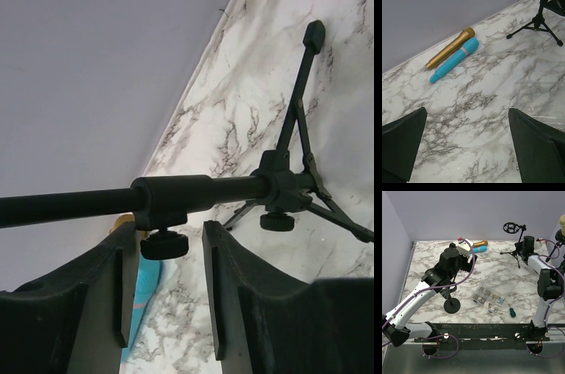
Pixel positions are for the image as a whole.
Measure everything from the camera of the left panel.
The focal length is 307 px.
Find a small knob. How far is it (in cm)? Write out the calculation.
Pixel: (163, 245)
Opposite edges: (140, 244), (188, 244)
Size in the image = 188 - 140 = 48 px
True size ~ 2.1 cm
Depth = focal length * true size / size in the image = 307 * 2.1 / 48 = 13.4 cm
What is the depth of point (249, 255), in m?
0.096
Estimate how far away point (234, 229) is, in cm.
30.0
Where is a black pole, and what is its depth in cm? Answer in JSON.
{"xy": [34, 209], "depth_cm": 10.4}
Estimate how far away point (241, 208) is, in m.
0.273
